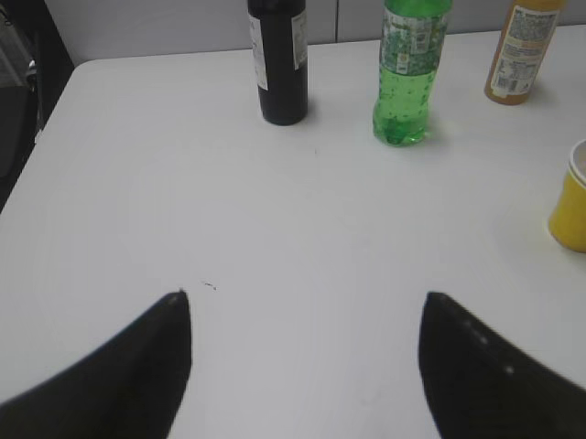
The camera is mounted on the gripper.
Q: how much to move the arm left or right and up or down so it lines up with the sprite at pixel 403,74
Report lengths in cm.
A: Right by 9.7cm; up by 4.0cm.
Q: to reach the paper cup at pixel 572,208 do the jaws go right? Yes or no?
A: Yes.
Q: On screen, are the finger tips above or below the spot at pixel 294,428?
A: Above.
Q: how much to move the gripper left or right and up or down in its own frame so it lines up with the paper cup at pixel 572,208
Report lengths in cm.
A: Right by 21.7cm; down by 5.6cm.
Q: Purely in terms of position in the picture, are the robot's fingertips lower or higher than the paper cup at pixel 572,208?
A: Lower.
